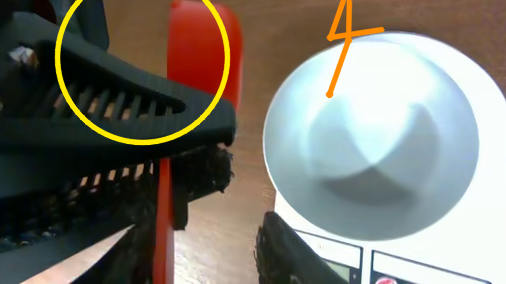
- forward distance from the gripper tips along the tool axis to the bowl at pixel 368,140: 11.9 cm
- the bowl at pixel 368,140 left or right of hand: right
